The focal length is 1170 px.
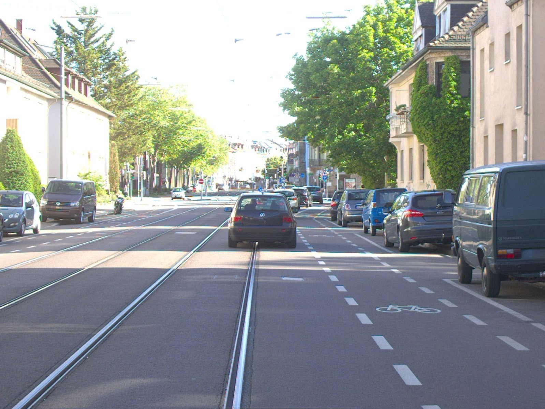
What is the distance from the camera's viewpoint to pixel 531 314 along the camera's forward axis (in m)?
15.0

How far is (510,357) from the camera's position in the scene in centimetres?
1096

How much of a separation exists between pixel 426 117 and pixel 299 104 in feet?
68.6

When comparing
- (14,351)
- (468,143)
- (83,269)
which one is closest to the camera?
(14,351)

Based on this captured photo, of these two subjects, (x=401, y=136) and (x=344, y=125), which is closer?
(x=401, y=136)

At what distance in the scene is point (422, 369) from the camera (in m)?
10.1

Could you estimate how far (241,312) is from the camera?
14.5 m

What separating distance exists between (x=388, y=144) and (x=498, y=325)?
4800cm

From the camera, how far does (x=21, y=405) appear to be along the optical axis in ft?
27.3

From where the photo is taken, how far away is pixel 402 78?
62.7 meters

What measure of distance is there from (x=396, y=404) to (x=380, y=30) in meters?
56.0

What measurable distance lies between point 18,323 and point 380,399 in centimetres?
581

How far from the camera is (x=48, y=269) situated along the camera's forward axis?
21640mm

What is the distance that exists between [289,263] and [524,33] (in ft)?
38.5

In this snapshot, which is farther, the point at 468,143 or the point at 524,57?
the point at 468,143

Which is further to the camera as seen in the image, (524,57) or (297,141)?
(297,141)

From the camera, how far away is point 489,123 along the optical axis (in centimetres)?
3684

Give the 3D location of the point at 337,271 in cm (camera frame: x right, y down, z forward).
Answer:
(121, 124, 2165)

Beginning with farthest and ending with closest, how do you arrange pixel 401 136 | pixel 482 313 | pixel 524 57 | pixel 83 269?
1. pixel 401 136
2. pixel 524 57
3. pixel 83 269
4. pixel 482 313

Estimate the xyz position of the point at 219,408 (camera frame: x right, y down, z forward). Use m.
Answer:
(-0.37, 1.43, 8.27)

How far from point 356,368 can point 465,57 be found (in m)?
36.4

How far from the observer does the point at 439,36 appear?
2182 inches

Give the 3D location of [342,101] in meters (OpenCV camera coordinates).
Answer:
(3.87, -5.70, 64.83)
